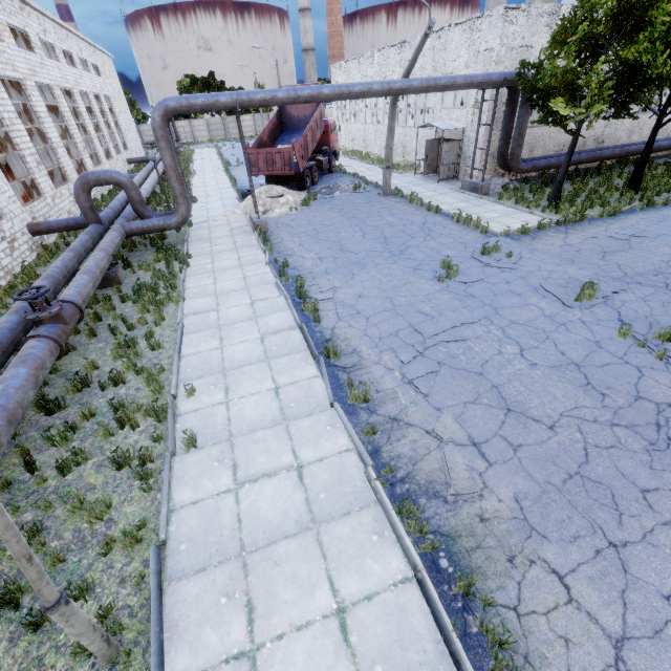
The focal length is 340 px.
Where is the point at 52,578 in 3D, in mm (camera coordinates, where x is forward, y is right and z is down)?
(4391, -3698, 3176)

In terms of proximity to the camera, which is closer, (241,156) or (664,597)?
(664,597)

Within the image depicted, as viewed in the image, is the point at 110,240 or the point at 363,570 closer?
the point at 363,570

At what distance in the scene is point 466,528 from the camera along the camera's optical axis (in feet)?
14.9

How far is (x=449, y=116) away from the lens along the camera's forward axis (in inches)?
837

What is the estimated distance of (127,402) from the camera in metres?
6.81

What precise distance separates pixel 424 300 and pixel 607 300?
475 centimetres

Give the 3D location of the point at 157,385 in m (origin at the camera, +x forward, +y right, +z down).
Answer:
(6.89, -3.65, 1.02)

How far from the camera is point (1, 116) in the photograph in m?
15.4

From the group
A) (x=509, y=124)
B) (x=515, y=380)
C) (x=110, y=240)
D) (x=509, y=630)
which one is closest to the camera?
(x=509, y=630)

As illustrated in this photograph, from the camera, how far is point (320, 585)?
162 inches

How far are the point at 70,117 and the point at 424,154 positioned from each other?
82.5 feet

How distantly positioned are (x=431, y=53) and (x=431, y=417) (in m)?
25.1

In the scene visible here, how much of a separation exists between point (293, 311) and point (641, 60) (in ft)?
50.5

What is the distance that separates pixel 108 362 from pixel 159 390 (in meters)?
2.31

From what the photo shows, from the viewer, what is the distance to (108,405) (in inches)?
260

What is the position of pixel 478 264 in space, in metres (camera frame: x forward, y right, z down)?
(11.27, 4.81, -2.38)

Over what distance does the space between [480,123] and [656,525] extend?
825 inches

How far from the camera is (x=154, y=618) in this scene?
3.85 m

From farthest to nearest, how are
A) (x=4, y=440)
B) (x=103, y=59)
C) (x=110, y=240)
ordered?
(x=103, y=59) > (x=110, y=240) > (x=4, y=440)

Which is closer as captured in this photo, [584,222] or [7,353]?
[7,353]

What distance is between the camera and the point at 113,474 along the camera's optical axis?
561 cm

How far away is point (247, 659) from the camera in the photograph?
3.57m
